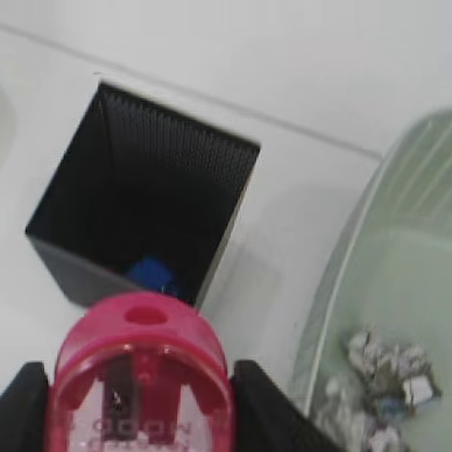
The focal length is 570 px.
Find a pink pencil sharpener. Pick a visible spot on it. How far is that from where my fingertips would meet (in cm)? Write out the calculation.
Where the fingertips would meet: pixel (136, 377), depth ~ 12.1 cm
Pink pencil sharpener: pixel (141, 425), depth ~ 9.9 cm
Forward = object depth - fingertip depth = 9.9 - 12.1 = -2.2 cm
Right of the fingertips ~ 0.1 cm
Down from the fingertips ~ 0.4 cm
Distance = sqrt(forward**2 + right**2 + down**2) = sqrt((-2.2)**2 + 0.1**2 + 0.4**2) = 2.2 cm
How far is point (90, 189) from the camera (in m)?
0.284
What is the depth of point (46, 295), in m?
0.322
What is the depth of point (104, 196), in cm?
30.7
